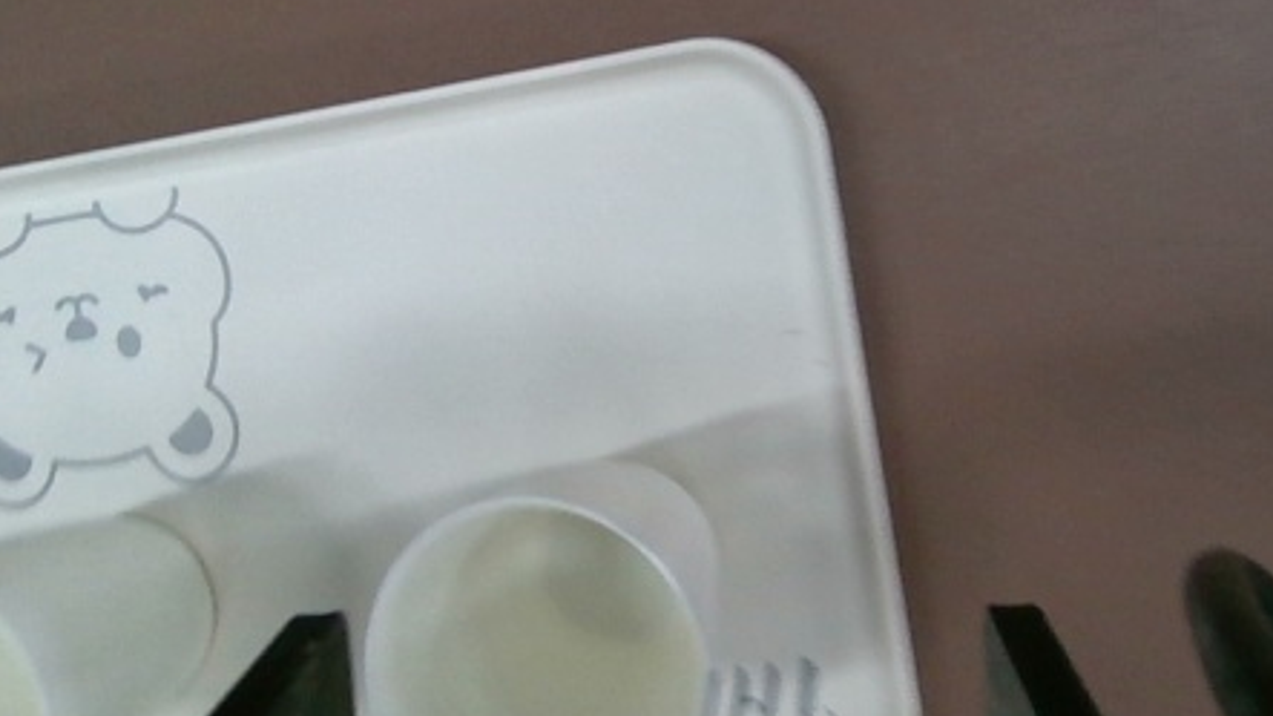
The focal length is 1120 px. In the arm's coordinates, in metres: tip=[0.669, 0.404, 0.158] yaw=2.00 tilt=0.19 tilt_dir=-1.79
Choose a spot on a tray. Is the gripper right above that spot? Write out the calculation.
Tray: at (283, 334)
Spot straight below the gripper: (777, 431)
Gap right in the picture ≈ -0.149 m
Gap up in the picture ≈ 0.028 m
Picture right, in the arm's axes = (cos(yaw), sin(yaw)) = (cos(2.00), sin(2.00)) = (-0.416, 0.909)
Picture up, in the arm's axes = (-sin(yaw), cos(yaw)) = (-0.909, -0.416)
Move = gap right × picture right + gap up × picture up = -0.149 × (-0.416, 0.909) + 0.028 × (-0.909, -0.416) = (0.037, -0.147) m
Target = tip + move = (0.669, 0.404) + (0.037, -0.147) = (0.706, 0.257) m
Length of the move = √(0.037² + (-0.147)²) = 0.152 m
Lined up (within 0.02 m)? 0.152 ≥ 0.02, so no
